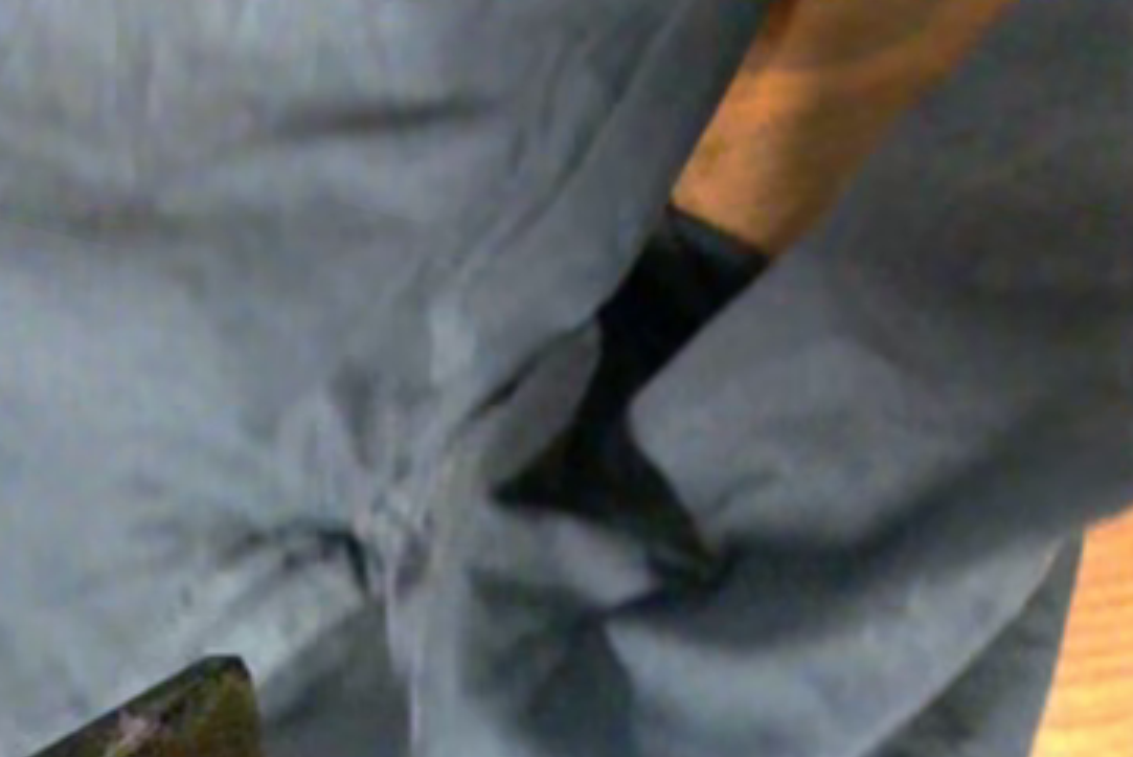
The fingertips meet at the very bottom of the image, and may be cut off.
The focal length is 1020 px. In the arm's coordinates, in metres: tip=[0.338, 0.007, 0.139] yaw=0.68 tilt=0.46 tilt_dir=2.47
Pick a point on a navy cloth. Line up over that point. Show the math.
Navy cloth: at (186, 212)
Where the gripper would land: (777, 526)
Offset right in the picture: about -0.150 m
Offset up in the picture: about 0.077 m
Picture right, in the arm's axes = (cos(yaw), sin(yaw)) = (cos(0.68), sin(0.68)) = (0.778, 0.629)
Picture up, in the arm's axes = (-sin(yaw), cos(yaw)) = (-0.629, 0.778)
Move = offset right * picture right + offset up * picture up = -0.150 * (0.778, 0.629) + 0.077 * (-0.629, 0.778) = (-0.165, -0.034) m
Goal = tip + move = (0.338, 0.007) + (-0.165, -0.034) = (0.173, -0.027) m
Distance to move = sqrt((-0.165)^2 + (-0.034)^2) = 0.168 m
Lined up before moving (within 0.02 m)? 0.168 >= 0.02, so no
